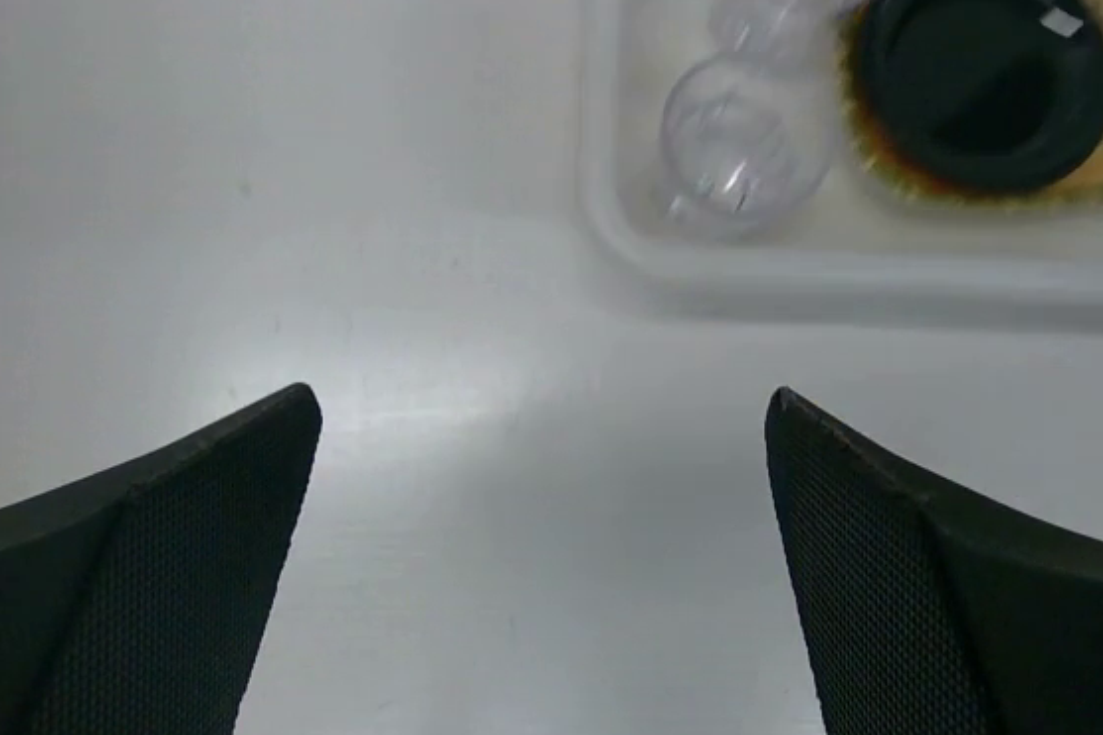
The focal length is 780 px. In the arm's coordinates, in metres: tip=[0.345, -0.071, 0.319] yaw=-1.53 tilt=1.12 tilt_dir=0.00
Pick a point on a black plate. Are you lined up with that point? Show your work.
Black plate: pixel (981, 64)
Where the gripper would land, going straight down: (512, 462)
Error right in the picture ≈ 0.263 m
Error up in the picture ≈ 0.226 m
Picture right, in the arm's axes = (cos(yaw), sin(yaw)) = (cos(-1.53), sin(-1.53)) = (0.041, -0.999)
Picture up, in the arm's axes = (-sin(yaw), cos(yaw)) = (0.999, 0.041)
Move = error right × picture right + error up × picture up = 0.263 × (0.041, -0.999) + 0.226 × (0.999, 0.041) = (0.237, -0.253) m
Target = tip + move = (0.345, -0.071) + (0.237, -0.253) = (0.582, -0.324) m
Distance to move = √(0.237² + (-0.253)²) = 0.347 m
Lined up (within 0.02 m)? 0.347 ≥ 0.02, so no
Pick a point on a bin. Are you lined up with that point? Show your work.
Bin: pixel (610, 218)
Where the gripper would land, going straight down: (512, 462)
Error right in the picture ≈ 0.037 m
Error up in the picture ≈ 0.098 m
Picture right, in the arm's axes = (cos(yaw), sin(yaw)) = (cos(-1.53), sin(-1.53)) = (0.041, -0.999)
Picture up, in the arm's axes = (-sin(yaw), cos(yaw)) = (0.999, 0.041)
Move = error right × picture right + error up × picture up = 0.037 × (0.041, -0.999) + 0.098 × (0.999, 0.041) = (0.099, -0.033) m
Target = tip + move = (0.345, -0.071) + (0.099, -0.033) = (0.444, -0.104) m
Distance to move = √(0.099² + (-0.033)²) = 0.104 m
Lined up (within 0.02 m)? 0.104 ≥ 0.02, so no
